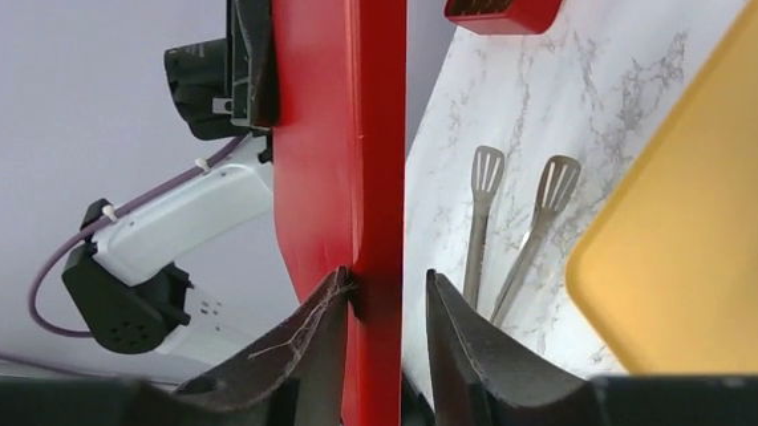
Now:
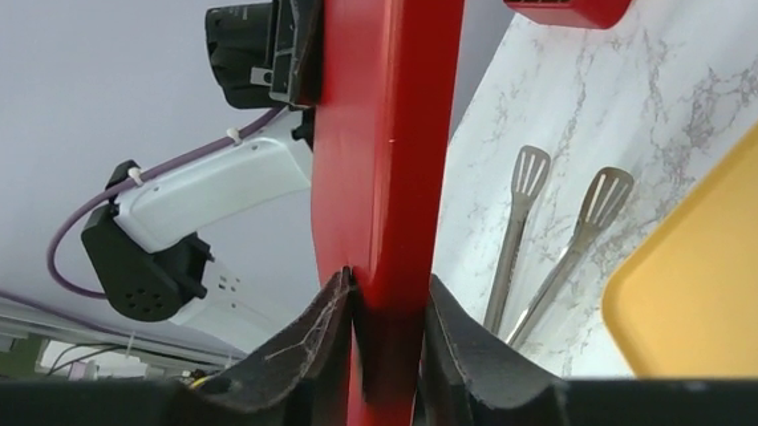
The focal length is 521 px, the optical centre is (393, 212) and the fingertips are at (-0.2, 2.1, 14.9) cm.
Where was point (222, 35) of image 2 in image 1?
[181, 73]
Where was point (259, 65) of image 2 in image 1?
[219, 96]
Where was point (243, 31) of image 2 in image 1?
[201, 67]
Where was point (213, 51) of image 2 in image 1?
[175, 89]
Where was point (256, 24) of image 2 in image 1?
[213, 59]
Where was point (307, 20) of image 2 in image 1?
[259, 50]
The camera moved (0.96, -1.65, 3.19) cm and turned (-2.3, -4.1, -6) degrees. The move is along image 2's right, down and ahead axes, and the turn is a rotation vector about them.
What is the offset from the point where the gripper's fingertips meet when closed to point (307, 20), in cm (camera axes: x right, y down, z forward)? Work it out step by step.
In image 1: (259, 50)
Lens distortion: small
With the camera's turn undone = (259, 50) rotated by (2.3, 4.1, 6) degrees = (315, 18)
Disparity in x = 315 - 307 = 8 px, too small to triangulate
Estimated depth: about 21.6 cm
Right of the camera = (x - centre x) * depth / focal length = (307 - 393) * 21.6 / 521 = -3.6 cm
Down from the camera = (y - centre y) * depth / focal length = (20 - 212) * 21.6 / 521 = -8.0 cm
Offset = (right, down, depth) - fingertips = (-3.6, -8.0, 21.6) - (-0.2, 2.1, 14.9) = (-3.4, -10.1, 6.7) cm
If I closed now, would that point be between the fingertips? no
